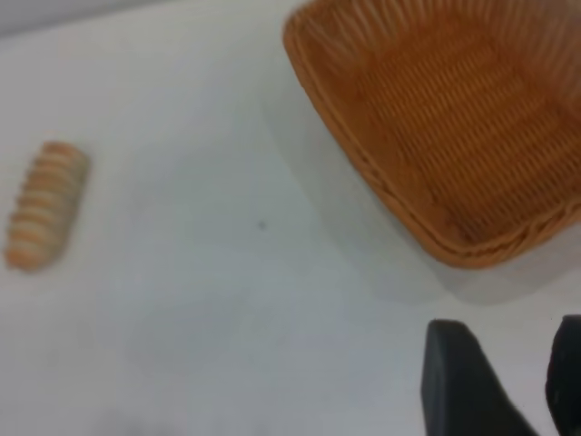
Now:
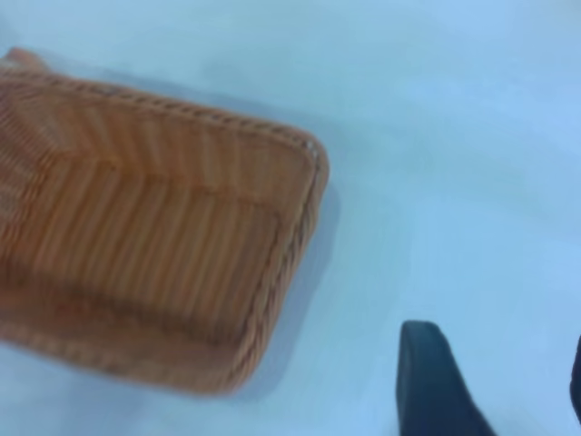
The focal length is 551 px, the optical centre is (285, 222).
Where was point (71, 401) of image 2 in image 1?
[171, 418]
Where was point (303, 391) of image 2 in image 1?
[376, 331]
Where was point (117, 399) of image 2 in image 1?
[211, 401]
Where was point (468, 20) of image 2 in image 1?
out of view
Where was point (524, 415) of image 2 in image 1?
out of view
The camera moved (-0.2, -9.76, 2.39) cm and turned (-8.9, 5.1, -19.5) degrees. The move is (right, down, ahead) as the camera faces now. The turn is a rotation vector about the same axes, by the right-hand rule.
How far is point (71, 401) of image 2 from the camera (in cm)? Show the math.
In image 1: (171, 418)
Lens distortion: small
Without the rotation = (171, 418) rotated by (8.9, -5.1, 19.5) degrees = (80, 275)
Shift in y = 275 - 401 = -126 px
Pixels from centre = 275 - 222 = 53 px
Depth = (focal length × move down - pixels from centre × move ahead) / shift = (551 × (-9.76) - 53 × 2.39) / (-126) = (-5377.76 - 126.67) / (-126) = -5504.43 / (-126) = 43.7 cm
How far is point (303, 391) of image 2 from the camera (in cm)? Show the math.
In image 1: (376, 331)
Lens distortion: small
Without the rotation = (376, 331) rotated by (8.9, -5.1, 19.5) degrees = (300, 260)
Shift in y = 260 - 391 = -131 px
Pixels from centre = 260 - 222 = 38 px
Depth = (focal length × move down - pixels from centre × move ahead) / shift = (551 × (-9.76) - 38 × 2.39) / (-131) = (-5377.76 - 90.82) / (-131) = -5468.58 / (-131) = 41.7 cm
